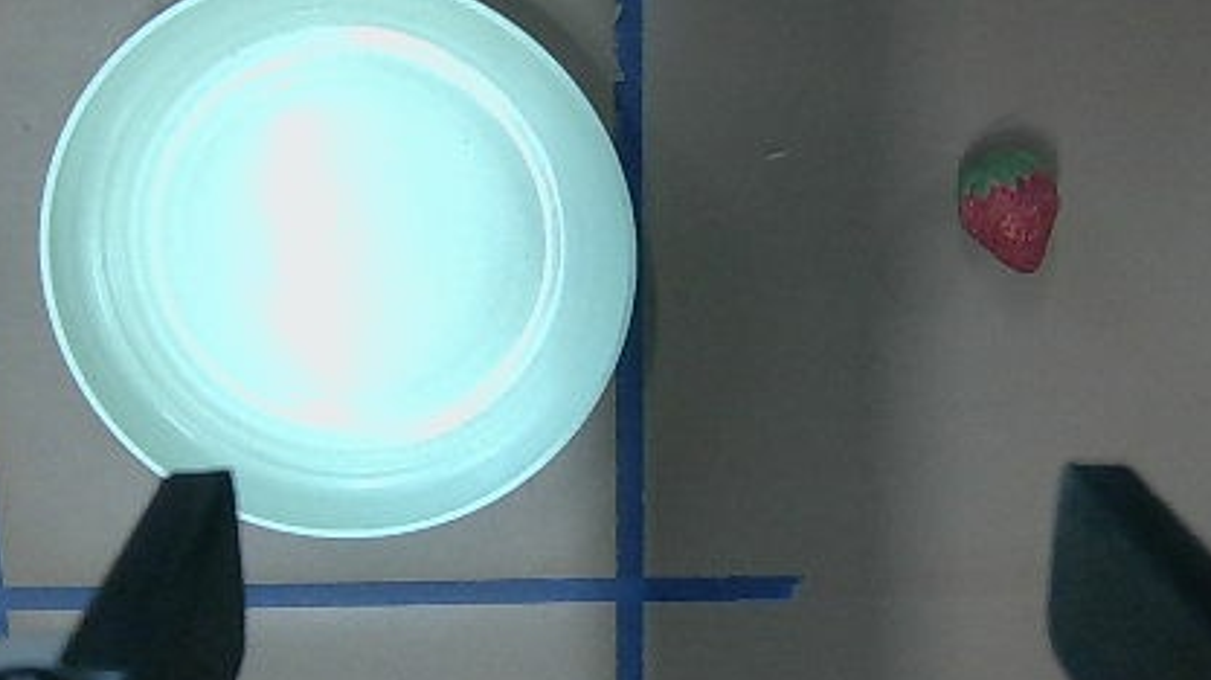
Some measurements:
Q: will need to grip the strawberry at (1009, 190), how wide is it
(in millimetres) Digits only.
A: 31
